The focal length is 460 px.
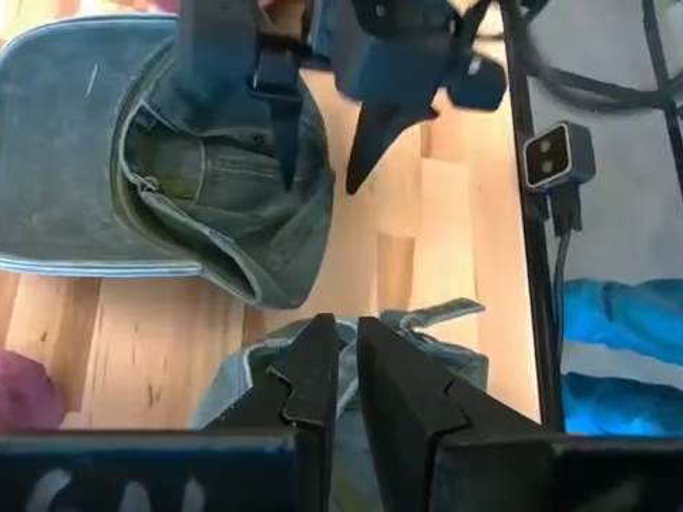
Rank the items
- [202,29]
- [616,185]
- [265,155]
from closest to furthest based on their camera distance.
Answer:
[202,29]
[265,155]
[616,185]

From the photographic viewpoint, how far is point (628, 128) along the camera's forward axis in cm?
188.3

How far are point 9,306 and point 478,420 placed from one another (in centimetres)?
28.7

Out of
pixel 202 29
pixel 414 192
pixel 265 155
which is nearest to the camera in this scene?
pixel 202 29

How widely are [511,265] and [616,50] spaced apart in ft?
7.017

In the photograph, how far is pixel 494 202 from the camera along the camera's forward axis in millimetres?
402

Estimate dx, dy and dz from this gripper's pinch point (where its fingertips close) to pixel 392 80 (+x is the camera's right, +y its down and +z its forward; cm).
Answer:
(2.0, -10.4, 11.1)

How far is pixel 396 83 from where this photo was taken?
22.3cm

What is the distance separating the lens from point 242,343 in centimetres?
29.7

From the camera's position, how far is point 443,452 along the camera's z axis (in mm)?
58

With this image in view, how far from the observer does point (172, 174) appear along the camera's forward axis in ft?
1.004

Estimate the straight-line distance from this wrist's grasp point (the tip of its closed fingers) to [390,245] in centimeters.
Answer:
24.8

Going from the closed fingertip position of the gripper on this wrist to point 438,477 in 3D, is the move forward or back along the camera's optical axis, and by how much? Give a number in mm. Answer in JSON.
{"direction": "back", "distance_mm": 50}

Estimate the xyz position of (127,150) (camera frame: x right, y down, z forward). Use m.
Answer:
(-0.136, -0.067, 0.284)

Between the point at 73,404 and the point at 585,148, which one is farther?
the point at 585,148

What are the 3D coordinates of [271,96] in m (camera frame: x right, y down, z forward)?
(-0.040, -0.090, 0.258)

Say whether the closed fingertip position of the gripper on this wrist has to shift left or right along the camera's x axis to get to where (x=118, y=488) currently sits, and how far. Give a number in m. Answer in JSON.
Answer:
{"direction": "left", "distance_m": 0.020}

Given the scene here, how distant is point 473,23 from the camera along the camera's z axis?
0.800ft

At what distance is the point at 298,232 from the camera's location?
0.313 meters

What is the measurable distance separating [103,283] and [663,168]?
217.6 centimetres

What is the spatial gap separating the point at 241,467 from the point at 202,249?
0.261 metres

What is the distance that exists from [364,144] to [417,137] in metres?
0.106

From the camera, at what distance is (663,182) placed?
1863 millimetres

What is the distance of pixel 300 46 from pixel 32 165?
0.182 meters

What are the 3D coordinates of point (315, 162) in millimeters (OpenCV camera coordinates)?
(-19, -65, 321)

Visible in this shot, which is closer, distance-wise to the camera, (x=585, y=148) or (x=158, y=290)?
(x=158, y=290)
